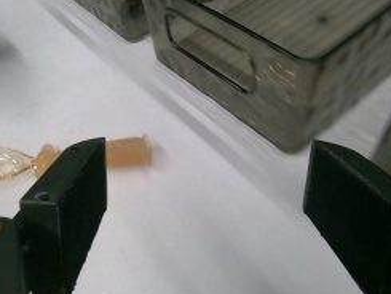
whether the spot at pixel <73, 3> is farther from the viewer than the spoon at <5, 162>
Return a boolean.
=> true
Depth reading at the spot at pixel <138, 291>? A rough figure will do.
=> It's about 18 cm away.
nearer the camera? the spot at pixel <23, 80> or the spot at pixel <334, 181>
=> The spot at pixel <334, 181> sits closer.
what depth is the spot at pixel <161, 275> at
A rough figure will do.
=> I'd estimate 19 cm.
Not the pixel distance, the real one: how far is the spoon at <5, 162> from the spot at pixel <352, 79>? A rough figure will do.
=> About 24 cm, straight-line.
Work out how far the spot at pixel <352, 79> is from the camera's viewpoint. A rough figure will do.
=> It's about 21 cm away.
